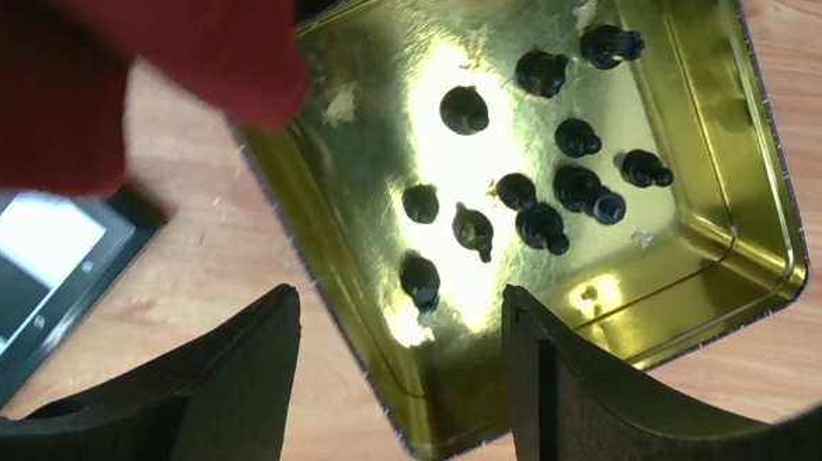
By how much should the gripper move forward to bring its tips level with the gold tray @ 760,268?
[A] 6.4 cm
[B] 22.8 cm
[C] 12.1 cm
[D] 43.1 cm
A
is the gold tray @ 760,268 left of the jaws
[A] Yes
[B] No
B
